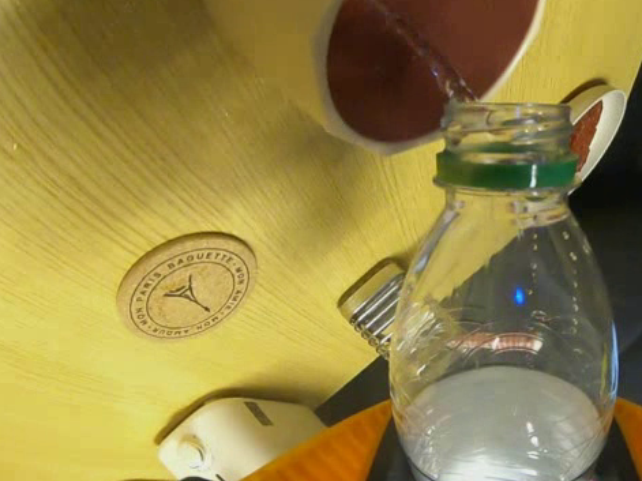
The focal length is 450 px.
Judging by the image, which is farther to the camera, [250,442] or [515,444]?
[250,442]

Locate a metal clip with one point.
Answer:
(372, 307)

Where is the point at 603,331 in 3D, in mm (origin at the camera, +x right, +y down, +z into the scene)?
(63, 26, 86)

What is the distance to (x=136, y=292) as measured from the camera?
0.870ft

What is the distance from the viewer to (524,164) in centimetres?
8.3

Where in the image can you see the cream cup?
(372,14)

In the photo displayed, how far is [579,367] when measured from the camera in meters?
0.085

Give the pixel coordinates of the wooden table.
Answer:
[57,143]

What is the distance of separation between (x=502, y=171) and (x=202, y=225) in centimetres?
21.6

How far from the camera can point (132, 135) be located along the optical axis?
7.91 inches

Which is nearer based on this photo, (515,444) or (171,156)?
(515,444)

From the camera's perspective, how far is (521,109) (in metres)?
0.083

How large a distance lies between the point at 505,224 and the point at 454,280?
0.060 feet

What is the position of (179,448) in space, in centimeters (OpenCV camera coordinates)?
(-14.1, 19.4, 33.0)

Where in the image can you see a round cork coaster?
[188,285]

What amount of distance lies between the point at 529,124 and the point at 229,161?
0.193m

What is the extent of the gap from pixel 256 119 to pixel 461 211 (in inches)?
6.82

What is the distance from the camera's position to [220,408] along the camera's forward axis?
1.209ft

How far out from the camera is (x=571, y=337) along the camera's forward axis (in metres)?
0.085

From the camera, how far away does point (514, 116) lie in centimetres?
8.4

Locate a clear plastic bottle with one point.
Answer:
[502,361]
